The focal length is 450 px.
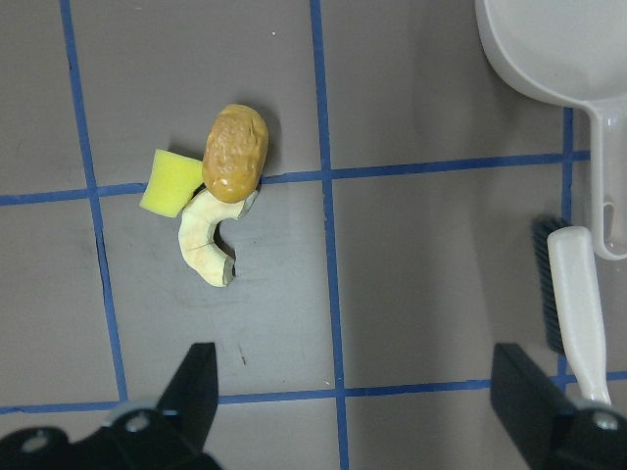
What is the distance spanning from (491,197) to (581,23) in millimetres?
180

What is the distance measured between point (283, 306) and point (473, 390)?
218 mm

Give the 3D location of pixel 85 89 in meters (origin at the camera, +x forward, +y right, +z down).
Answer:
(0.447, -0.230, -0.143)

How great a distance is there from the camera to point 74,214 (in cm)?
46.3

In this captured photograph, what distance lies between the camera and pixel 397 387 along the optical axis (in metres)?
0.478

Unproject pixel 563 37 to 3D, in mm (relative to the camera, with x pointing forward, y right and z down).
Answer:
(426, 232, -185)

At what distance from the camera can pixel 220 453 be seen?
488 millimetres

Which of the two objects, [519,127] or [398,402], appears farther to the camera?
[398,402]

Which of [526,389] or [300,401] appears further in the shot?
[300,401]

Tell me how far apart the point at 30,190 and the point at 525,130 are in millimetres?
501

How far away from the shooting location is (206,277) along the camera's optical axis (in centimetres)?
44.8

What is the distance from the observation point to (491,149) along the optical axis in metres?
0.450

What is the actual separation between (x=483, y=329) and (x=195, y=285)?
0.302 metres

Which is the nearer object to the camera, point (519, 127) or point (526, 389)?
point (526, 389)

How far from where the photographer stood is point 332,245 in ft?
1.518

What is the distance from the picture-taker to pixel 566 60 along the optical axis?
0.431 metres

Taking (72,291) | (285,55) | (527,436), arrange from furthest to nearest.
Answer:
1. (72,291)
2. (285,55)
3. (527,436)

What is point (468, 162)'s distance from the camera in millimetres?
451

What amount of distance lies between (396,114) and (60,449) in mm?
412

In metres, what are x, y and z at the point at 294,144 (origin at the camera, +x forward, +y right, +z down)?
(0.451, -0.023, -0.089)

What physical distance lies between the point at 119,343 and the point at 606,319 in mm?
509

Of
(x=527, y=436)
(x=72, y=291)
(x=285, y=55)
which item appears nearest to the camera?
(x=527, y=436)

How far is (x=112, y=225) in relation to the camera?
46.4cm
